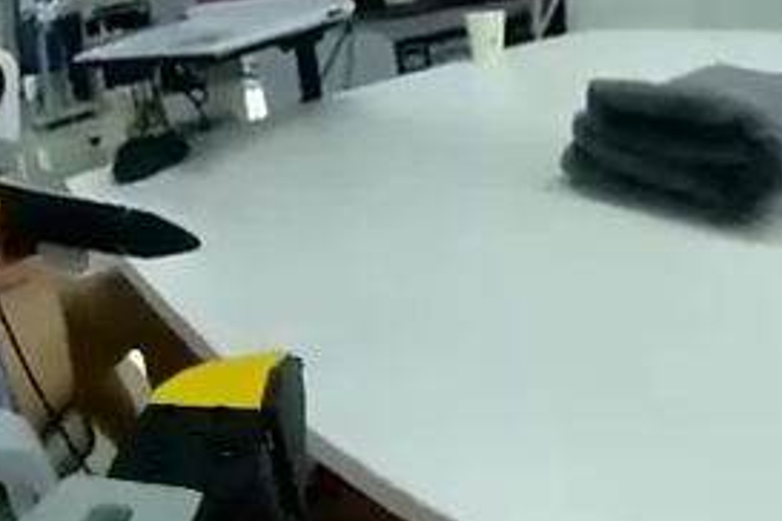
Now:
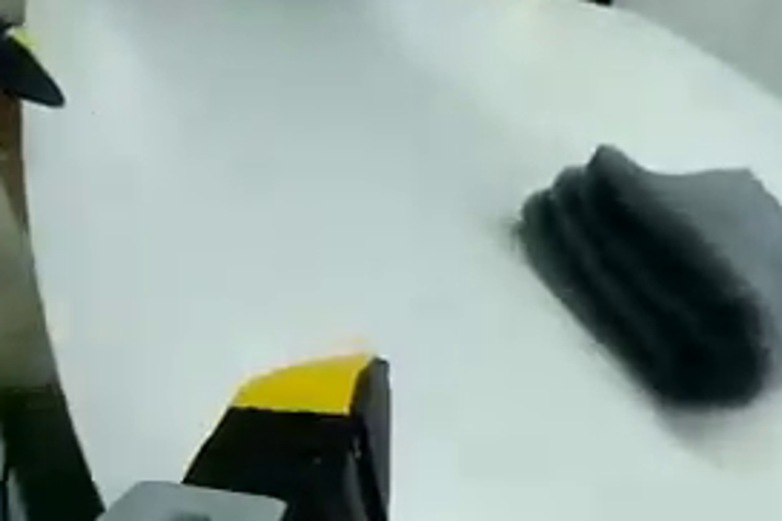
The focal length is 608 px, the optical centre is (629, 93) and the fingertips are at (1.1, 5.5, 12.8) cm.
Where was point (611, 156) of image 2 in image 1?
[600, 84]
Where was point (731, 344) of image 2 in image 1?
[757, 155]
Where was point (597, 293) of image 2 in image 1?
[643, 184]
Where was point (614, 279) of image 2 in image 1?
[650, 165]
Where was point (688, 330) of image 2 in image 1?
[722, 166]
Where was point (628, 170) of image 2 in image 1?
[617, 87]
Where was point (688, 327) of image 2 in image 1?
[721, 164]
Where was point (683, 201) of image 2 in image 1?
[666, 85]
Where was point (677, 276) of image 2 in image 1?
[688, 132]
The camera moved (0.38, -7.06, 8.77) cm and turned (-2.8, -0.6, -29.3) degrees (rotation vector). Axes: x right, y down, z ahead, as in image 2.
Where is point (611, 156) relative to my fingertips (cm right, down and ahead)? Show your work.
Match in image 1: (600, 84)
Lens distortion: small
Without the rotation = (600, 84) rotated by (2.8, 0.6, 29.3) degrees = (622, 44)
Shift in y = 44 - 156 = -112 px
Pixels from centre = 44 - 93 = -49 px
Depth = (focal length * move down - pixels from centre * move ahead) / shift = (608 * (-7.06) - (-49) * 8.77) / (-112) = (-4292.48 - (-429.73)) / (-112) = -3862.75 / (-112) = 34.5 cm
Right of the camera = (x - centre x) * depth / focal length = (611 - 629) * 34.5 / 608 = -1.0 cm
Down from the camera = (y - centre y) * depth / focal length = (156 - 93) * 34.5 / 608 = 3.6 cm
From the fingertips = (right, down, depth) - fingertips = (-1.0, 3.6, 34.5) - (1.1, 5.5, 12.8) = (-2.1, -1.9, 21.7) cm
Between the fingers? no
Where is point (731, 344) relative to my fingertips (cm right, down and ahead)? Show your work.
Match in image 1: (757, 155)
Lens distortion: too large to triangulate
Depth ≈ 26.9 cm
Right of the camera ≈ 4.8 cm
Down from the camera ≈ 12.0 cm
From the fingertips = (right, down, depth) - fingertips = (4.8, 12.0, 26.9) - (1.1, 5.5, 12.8) = (3.7, 6.5, 14.1) cm
Between the fingers? no
